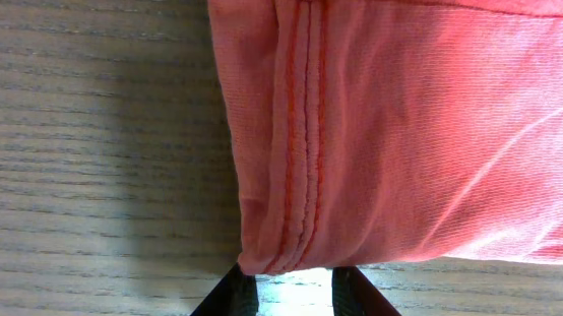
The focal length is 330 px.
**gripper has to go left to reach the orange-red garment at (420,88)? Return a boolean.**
false

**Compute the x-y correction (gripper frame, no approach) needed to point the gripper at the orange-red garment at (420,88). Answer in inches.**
It's 1.3 in right and 2.1 in up in the gripper's frame.

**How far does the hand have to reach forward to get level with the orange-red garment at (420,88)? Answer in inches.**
Close to 0.4 in.

